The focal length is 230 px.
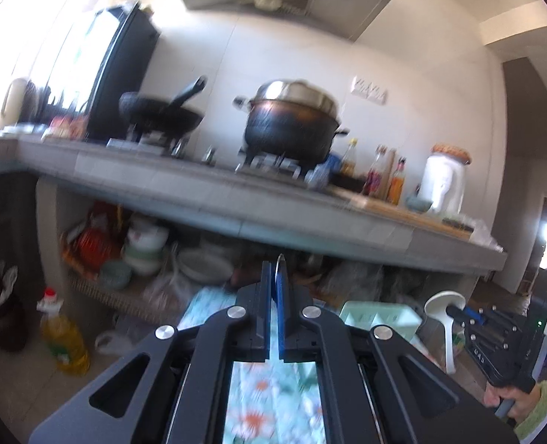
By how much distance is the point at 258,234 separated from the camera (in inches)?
18.92

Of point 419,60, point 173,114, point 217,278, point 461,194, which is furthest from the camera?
point 419,60

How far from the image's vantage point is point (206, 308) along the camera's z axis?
0.454 meters

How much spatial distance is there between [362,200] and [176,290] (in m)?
0.557

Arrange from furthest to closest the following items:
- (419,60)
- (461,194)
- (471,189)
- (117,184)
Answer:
1. (471,189)
2. (419,60)
3. (461,194)
4. (117,184)

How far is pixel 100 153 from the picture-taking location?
1.216 ft

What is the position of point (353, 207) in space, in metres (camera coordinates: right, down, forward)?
(0.158, -0.027, 0.432)

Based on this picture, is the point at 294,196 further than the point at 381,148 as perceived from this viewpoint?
No

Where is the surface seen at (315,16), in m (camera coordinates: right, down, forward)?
(0.195, -0.949, 0.728)

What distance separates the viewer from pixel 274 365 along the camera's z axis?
0.342 m

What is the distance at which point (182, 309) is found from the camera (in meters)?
0.580

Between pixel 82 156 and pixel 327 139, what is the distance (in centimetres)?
63.5

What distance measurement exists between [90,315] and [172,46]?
126.2 centimetres

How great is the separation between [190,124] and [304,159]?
367mm

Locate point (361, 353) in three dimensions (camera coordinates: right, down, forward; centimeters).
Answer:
(3.0, 4.6, 6.5)

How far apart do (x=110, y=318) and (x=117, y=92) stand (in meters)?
0.982

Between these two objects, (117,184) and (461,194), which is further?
(461,194)

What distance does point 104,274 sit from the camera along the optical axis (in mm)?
543

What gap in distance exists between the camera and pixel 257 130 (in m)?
0.582

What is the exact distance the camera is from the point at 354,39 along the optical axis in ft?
2.637

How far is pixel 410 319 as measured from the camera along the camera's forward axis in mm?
322

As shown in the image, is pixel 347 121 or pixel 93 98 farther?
pixel 347 121

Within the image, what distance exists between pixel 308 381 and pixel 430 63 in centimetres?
156.1
